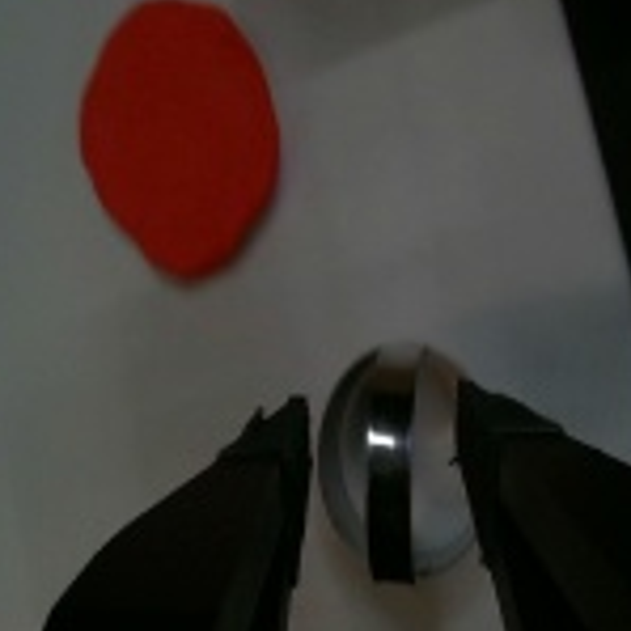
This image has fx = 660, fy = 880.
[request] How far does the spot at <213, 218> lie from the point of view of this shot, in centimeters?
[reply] Close to 25.9 cm.
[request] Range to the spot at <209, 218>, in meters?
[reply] That's 0.260 m.
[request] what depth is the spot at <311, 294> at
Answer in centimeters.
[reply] Roughly 25.5 cm from the viewpoint.
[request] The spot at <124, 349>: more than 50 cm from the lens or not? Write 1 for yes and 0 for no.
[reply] 0
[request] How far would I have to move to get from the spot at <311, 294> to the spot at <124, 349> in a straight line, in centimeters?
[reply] Straight line: 7.9 cm.
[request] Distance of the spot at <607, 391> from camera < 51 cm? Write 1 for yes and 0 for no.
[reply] 1
